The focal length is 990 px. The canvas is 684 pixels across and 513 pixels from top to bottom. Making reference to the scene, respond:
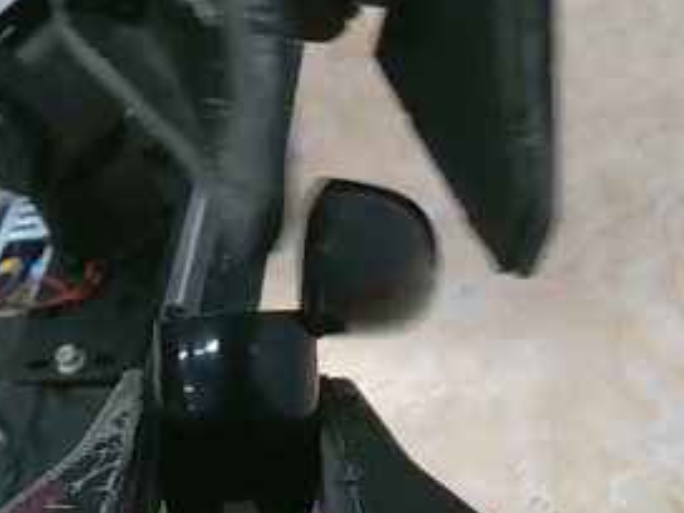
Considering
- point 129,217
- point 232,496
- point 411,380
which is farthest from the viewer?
point 129,217

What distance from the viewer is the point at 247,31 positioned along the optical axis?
0.137m

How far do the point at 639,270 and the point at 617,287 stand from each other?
1.4 centimetres

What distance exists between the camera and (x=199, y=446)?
4.55 inches

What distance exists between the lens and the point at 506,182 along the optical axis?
15.5cm

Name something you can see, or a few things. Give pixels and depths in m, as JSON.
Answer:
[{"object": "charging case", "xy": [230, 413], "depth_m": 0.118}]

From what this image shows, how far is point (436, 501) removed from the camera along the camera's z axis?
0.302ft

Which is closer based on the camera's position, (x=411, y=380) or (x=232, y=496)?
(x=232, y=496)

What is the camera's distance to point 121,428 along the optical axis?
11.1 centimetres

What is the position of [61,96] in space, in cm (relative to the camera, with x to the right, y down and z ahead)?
(-12.2, -6.9, 42.2)

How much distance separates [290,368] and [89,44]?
0.300 feet

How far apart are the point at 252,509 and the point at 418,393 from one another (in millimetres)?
335

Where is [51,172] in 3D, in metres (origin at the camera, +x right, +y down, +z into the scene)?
(-0.134, -0.039, 0.449)

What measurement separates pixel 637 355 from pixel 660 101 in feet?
0.530

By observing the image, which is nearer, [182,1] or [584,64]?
[182,1]

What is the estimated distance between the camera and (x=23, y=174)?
44.0cm

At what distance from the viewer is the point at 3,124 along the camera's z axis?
41.5 centimetres

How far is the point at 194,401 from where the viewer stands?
111 millimetres
